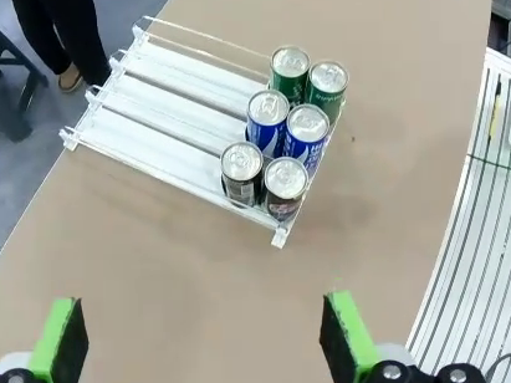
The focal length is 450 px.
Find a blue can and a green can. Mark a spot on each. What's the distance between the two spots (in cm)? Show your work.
Blue can: at (267, 110), depth ≈ 53.9 cm
Green can: at (290, 60), depth ≈ 56.6 cm
Offset in the image plane ≈ 7.8 cm
Depth offset = 56.6 − 53.9 = 2.7 cm
Total distance = √(offset in the image plane² + depth offset²) = √(7.8² + 2.7²) = 8.3 cm
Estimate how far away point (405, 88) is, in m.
0.69
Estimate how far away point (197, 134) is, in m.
0.69
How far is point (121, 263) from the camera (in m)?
0.62
